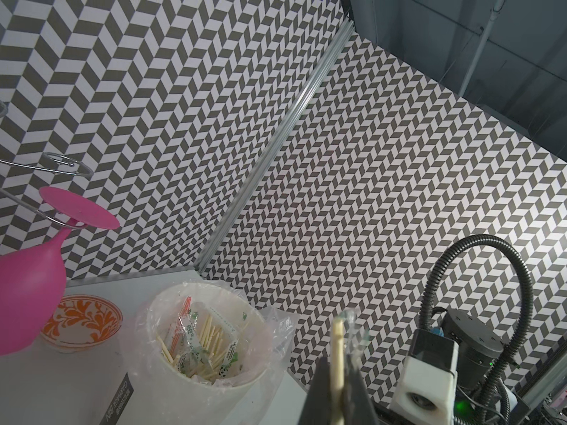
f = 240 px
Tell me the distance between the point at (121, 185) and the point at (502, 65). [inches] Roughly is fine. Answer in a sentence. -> The direct distance between the point at (121, 185) and the point at (502, 65) works out to 109 in.
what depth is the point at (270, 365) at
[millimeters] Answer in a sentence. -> The distance from the camera to the point at (270, 365) is 367 mm.
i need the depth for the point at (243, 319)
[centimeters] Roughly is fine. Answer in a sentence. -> Relative to the camera, the point at (243, 319) sits at a depth of 44 cm.
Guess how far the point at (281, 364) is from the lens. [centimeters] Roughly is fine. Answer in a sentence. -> The depth of the point at (281, 364) is 38 cm.
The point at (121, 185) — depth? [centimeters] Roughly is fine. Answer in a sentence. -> The point at (121, 185) sits 56 cm from the camera.
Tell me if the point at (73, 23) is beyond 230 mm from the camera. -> yes
